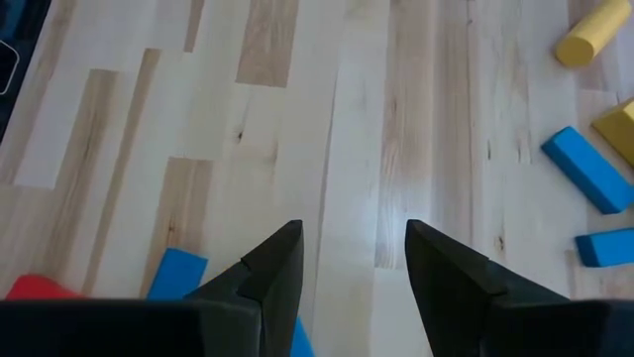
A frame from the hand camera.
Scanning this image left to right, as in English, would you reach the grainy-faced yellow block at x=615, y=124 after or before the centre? After.
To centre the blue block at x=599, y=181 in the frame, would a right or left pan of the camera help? Right.
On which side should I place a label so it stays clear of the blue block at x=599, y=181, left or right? Left.
